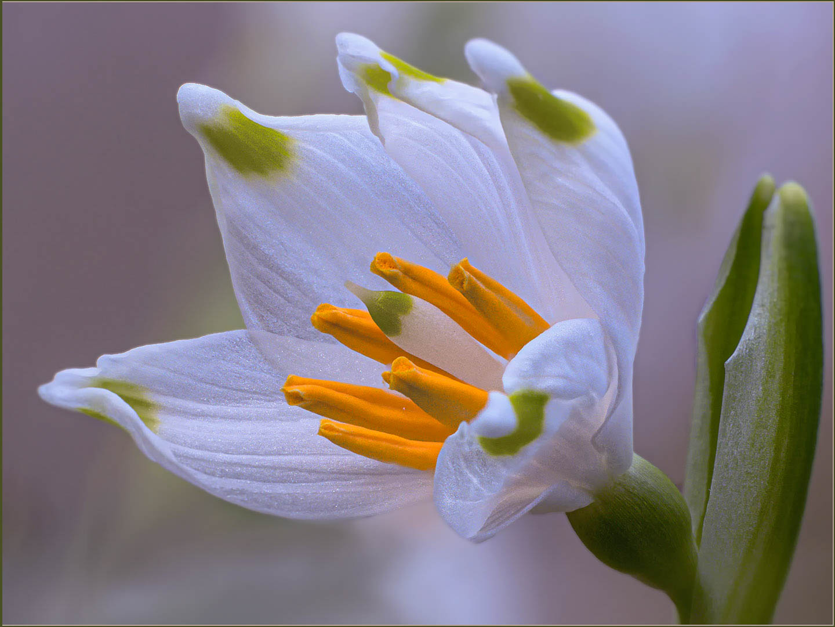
the white flower at column 436, row 335 - width (millimetres):
31
width across the cluster of yellow stamens at column 410, row 375 (millimetres):
12
the petal with green tip at column 580, row 210 longest visible dimension (millimetres):
22
